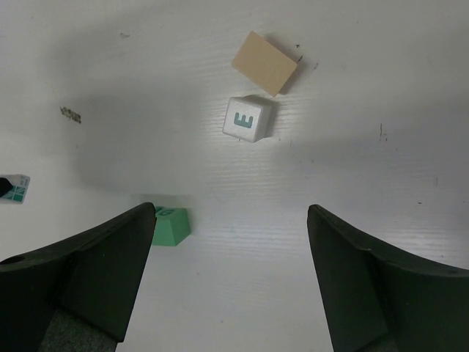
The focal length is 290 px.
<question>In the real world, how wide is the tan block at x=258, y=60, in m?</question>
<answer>Around 0.029 metres.</answer>
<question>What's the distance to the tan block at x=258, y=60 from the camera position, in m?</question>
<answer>Around 0.218 metres.</answer>
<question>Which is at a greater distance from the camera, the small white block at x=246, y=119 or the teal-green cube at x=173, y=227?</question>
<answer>The teal-green cube.</answer>
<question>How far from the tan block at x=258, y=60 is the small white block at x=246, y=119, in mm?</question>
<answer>Around 45 millimetres.</answer>
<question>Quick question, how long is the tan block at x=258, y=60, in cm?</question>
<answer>Around 4.3 centimetres.</answer>
